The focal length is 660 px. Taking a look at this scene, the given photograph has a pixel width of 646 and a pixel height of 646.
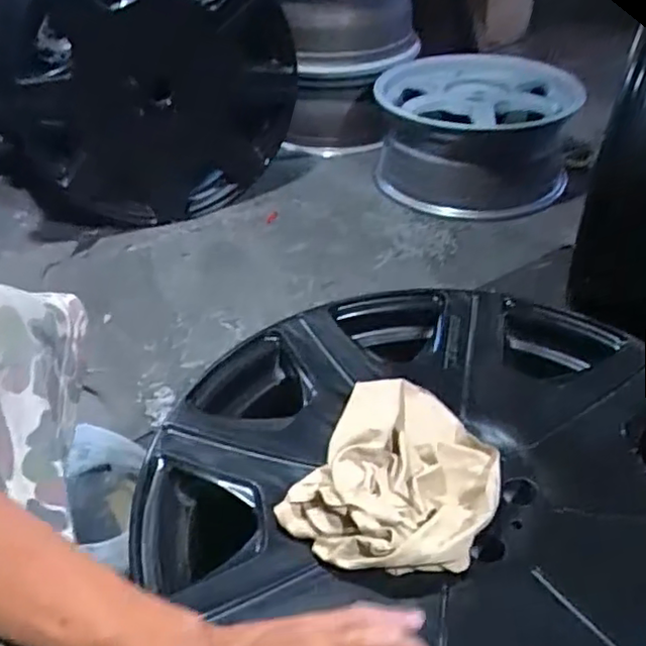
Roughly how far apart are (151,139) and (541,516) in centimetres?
120.7

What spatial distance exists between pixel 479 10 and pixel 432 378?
2.374 m

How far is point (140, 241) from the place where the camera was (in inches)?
54.88

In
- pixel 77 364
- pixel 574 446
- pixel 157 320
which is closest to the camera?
pixel 77 364

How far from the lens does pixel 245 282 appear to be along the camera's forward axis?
130.3 centimetres

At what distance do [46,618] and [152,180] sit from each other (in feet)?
4.395

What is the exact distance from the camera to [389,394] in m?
0.644

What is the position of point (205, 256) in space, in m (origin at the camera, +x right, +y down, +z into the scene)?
(-0.241, -0.135, 1.357)

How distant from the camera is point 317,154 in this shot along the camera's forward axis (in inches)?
69.22

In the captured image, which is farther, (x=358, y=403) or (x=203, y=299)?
(x=203, y=299)

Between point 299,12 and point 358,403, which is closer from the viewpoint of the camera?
point 358,403

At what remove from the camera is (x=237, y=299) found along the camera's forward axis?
4.106ft

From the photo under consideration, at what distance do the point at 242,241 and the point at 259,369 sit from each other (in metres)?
0.747

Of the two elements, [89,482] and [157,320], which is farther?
[157,320]

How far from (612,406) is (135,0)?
1.081 m

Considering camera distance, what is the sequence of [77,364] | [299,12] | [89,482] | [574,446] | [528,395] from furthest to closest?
[299,12] → [89,482] → [528,395] → [574,446] → [77,364]

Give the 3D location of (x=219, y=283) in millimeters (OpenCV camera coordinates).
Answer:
(-202, -78, 1296)

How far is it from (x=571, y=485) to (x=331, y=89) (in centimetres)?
130.1

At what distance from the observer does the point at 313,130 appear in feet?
5.688

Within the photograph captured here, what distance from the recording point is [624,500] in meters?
0.561

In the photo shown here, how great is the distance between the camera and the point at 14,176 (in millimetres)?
1684

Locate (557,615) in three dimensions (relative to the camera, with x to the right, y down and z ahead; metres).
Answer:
(0.177, 0.220, 0.499)

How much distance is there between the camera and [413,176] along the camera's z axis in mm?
1483
